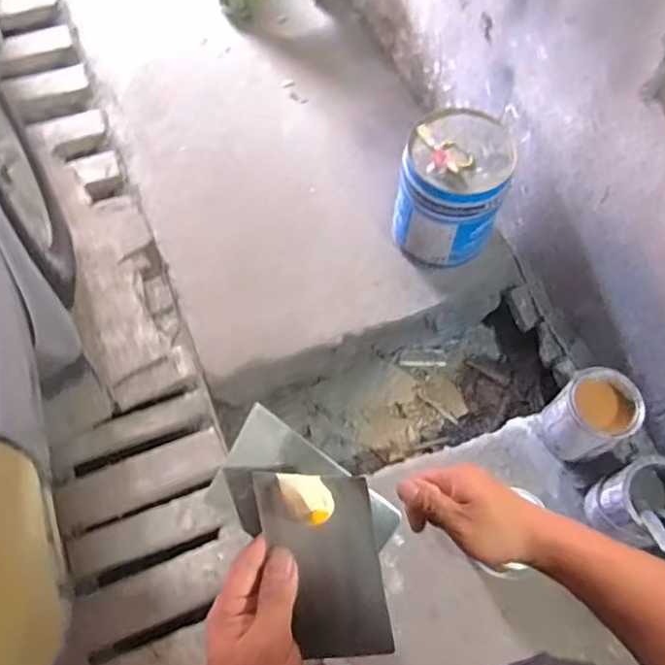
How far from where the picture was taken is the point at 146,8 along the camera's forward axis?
90.03 inches

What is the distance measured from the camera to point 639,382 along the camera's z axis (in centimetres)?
145.1

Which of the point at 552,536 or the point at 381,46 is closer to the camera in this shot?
the point at 552,536

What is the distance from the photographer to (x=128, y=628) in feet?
4.224

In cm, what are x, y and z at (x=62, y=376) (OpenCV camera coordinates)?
(-56.4, 9.2, 126.5)

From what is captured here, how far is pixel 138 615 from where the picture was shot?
130.2 centimetres

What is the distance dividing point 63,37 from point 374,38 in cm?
114.6

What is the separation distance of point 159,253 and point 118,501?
72.7cm

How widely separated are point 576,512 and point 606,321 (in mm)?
493

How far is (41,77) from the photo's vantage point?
7.013ft

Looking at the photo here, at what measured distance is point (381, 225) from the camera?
1836mm

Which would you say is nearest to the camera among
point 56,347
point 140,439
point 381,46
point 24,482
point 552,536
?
point 552,536

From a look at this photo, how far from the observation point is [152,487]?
146.4 cm

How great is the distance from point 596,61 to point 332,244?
33.04 inches

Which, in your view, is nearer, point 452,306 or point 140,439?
point 140,439

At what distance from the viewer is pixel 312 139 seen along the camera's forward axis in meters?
2.006

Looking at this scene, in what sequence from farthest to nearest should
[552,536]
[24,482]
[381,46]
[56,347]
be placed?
1. [381,46]
2. [56,347]
3. [24,482]
4. [552,536]

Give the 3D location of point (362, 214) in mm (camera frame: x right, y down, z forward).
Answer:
(93, -358, 1835)

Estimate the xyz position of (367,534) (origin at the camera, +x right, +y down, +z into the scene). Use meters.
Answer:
(0.023, 0.131, 0.388)

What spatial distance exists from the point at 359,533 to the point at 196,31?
2265 mm

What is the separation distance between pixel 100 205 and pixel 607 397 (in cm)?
153.6

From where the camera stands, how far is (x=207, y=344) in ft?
5.610
